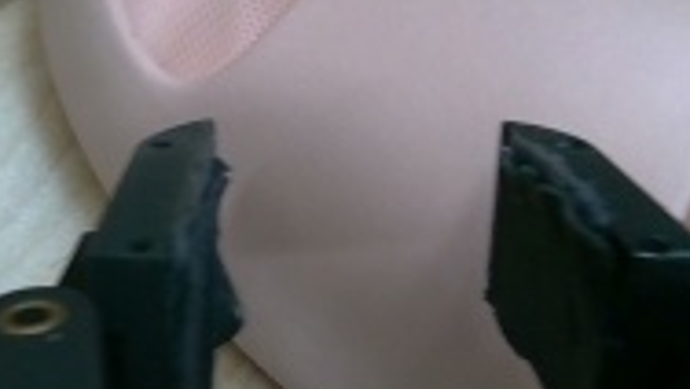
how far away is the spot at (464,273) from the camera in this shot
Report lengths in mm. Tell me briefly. The depth of the spot at (464,273) is 131 millimeters.
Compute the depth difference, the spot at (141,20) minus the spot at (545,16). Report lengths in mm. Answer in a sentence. The extra depth of the spot at (141,20) over the spot at (545,16) is 21 millimeters.
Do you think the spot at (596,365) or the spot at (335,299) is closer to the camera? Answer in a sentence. Weighing the spot at (596,365) against the spot at (335,299) for camera distance, the nearer is the spot at (596,365).
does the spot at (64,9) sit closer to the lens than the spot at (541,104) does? No
